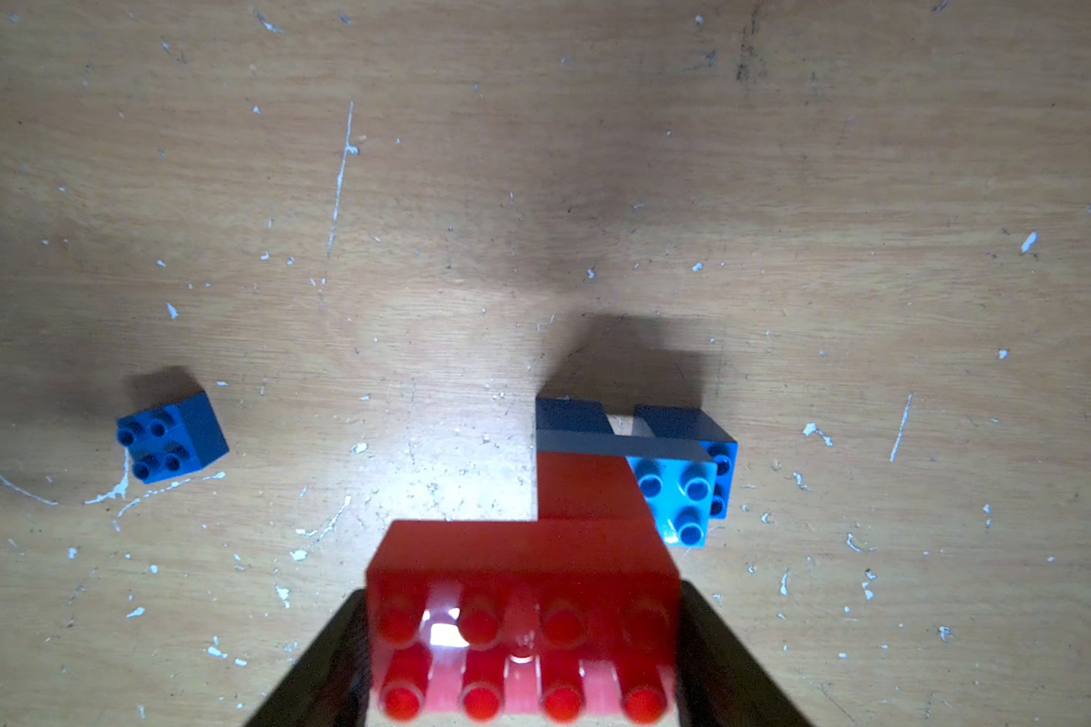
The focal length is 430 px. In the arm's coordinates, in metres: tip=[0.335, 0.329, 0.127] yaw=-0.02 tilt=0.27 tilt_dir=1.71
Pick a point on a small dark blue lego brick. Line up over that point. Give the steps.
Small dark blue lego brick: pixel (173, 438)
Going straight down, the gripper lands at: (510, 610)
Gap right in the picture ≈ -0.160 m
Gap up in the picture ≈ -0.001 m
Picture right, in the arm's axes = (cos(yaw), sin(yaw)) = (cos(-0.02), sin(-0.02)) = (1.000, -0.020)
Picture up, in the arm's axes = (-sin(yaw), cos(yaw)) = (0.020, 1.000)
Move = gap right · picture right + gap up · picture up = -0.160 · (1.000, -0.020) + (-0.001) · (0.020, 1.000) = (-0.160, 0.002) m
Target = tip + move = (0.335, 0.329) + (-0.160, 0.002) = (0.175, 0.331) m
Distance to move = √((-0.160)² + 0.002²) = 0.160 m
Lined up already (within 0.02 m)? 0.160 ≥ 0.02, so no
